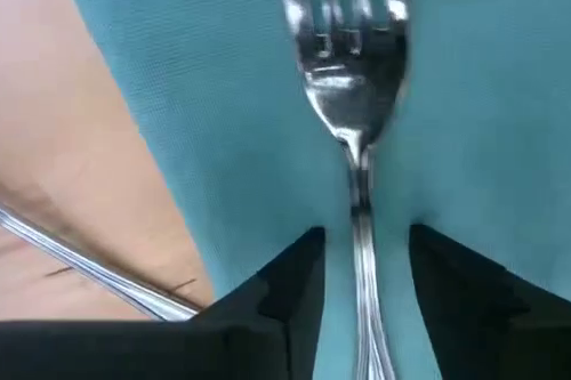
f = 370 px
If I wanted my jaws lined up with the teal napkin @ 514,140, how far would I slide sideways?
Right 3.8 cm.
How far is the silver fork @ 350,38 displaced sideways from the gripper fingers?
Left 0.6 cm.
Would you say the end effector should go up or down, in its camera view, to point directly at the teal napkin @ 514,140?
Up.
